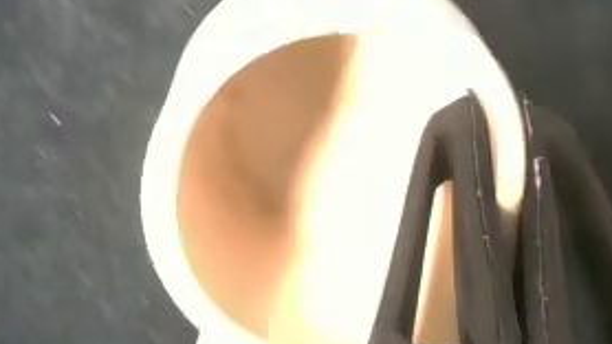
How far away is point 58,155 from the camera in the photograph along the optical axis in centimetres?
14.3

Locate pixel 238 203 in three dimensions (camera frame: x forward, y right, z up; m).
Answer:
(0.131, -0.011, -0.006)

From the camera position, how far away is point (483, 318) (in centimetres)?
8.5

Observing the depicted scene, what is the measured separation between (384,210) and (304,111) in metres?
0.023

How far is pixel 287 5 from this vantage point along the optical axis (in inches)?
4.09

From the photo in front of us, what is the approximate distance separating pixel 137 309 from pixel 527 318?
9.2 cm

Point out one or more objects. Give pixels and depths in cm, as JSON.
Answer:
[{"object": "cup", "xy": [280, 230], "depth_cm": 13.3}]

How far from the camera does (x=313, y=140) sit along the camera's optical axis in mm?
130

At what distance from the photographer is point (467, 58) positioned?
0.097 metres

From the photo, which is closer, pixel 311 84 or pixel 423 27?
pixel 423 27

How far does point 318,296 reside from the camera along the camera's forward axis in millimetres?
129

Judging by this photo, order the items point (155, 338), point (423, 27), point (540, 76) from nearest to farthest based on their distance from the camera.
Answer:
point (423, 27)
point (540, 76)
point (155, 338)

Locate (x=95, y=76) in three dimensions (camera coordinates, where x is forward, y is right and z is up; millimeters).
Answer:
(135, -36, 17)

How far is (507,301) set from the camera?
0.286 ft

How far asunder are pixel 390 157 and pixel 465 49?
0.034 m

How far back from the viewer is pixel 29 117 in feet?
0.461

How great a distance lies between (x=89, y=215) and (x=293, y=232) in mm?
41
